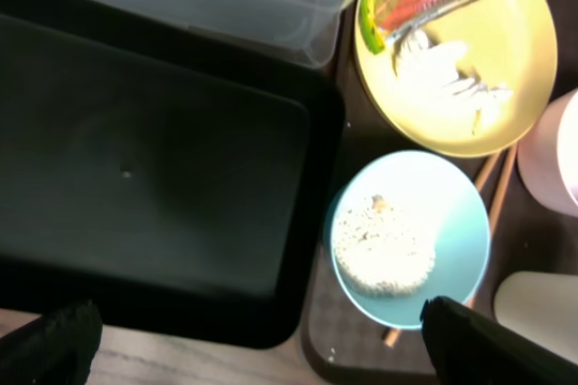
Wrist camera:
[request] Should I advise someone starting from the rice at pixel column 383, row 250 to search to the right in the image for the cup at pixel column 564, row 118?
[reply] yes
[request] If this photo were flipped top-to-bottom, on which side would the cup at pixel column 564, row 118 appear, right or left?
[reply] right
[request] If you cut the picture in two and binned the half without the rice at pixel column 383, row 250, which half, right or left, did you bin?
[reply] left
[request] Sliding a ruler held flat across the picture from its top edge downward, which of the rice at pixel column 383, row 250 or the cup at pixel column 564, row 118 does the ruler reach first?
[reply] the cup
